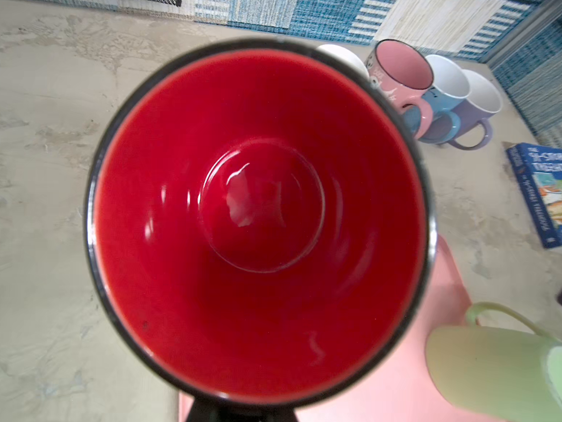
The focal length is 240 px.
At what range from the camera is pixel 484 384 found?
0.276 metres

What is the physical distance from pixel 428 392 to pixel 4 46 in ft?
2.300

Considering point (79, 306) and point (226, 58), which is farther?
point (79, 306)

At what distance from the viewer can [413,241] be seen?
69 millimetres

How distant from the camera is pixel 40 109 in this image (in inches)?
10.64

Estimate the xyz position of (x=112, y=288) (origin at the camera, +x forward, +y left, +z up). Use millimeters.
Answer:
(57, 44, -19)

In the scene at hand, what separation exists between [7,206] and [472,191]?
2.252 feet

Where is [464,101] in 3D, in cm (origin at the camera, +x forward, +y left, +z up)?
(42.8, -27.9, 15.9)

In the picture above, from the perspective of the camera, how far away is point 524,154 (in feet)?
1.777

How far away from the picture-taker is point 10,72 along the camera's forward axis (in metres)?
0.273

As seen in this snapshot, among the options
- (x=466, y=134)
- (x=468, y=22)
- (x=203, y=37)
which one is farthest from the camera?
(x=468, y=22)

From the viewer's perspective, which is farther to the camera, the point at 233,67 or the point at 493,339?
the point at 493,339

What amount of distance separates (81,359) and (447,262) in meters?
0.471

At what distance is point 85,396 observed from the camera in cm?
19.9

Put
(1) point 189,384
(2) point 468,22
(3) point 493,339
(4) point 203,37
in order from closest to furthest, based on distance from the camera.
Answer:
(1) point 189,384, (3) point 493,339, (4) point 203,37, (2) point 468,22

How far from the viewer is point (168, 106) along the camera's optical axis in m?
0.064

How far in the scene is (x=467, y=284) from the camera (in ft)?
1.324

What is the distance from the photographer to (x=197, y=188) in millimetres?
111

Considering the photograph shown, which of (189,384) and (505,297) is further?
(505,297)

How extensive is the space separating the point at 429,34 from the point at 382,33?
0.122m

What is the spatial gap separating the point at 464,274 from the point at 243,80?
1.488 feet

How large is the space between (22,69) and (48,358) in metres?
0.358

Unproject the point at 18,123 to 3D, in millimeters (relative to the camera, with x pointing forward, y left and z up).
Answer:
(255, 333, 104)
